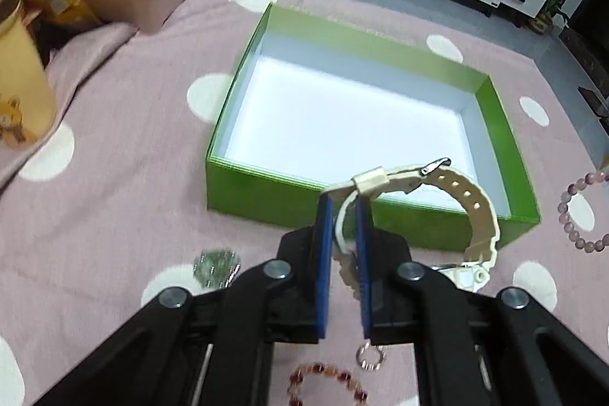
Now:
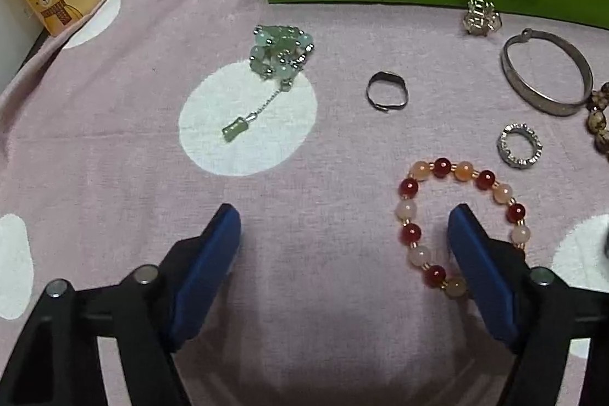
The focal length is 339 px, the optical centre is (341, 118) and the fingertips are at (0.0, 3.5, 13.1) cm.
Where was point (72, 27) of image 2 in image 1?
[27, 151]
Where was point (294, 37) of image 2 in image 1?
[228, 264]
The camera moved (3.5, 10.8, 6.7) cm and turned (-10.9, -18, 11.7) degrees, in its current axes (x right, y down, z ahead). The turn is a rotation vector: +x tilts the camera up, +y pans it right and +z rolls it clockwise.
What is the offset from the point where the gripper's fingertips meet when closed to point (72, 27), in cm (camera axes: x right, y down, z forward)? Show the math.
Match in image 1: (27, 151)
Lens distortion: too large to triangulate
Estimated depth ≈ 21.0 cm
Right of the camera ≈ -22.8 cm
Down from the camera ≈ -7.7 cm
Offset = (right, down, depth) - fingertips = (-22.8, -7.7, 21.0) - (0.0, 3.5, 13.1) = (-22.8, -11.2, 7.9) cm
Between the fingers? no
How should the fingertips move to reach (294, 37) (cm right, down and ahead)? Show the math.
Match in image 1: (228, 264)
Lens distortion: too large to triangulate
Estimated depth ≈ 17.6 cm
Right of the camera = (x - centre x) * depth / focal length = (294 - 341) * 17.6 / 339 = -2.4 cm
Down from the camera = (y - centre y) * depth / focal length = (37 - 118) * 17.6 / 339 = -4.2 cm
Offset = (right, down, depth) - fingertips = (-2.4, -4.2, 17.6) - (0.0, 3.5, 13.1) = (-2.4, -7.7, 4.5) cm
Between the fingers? no
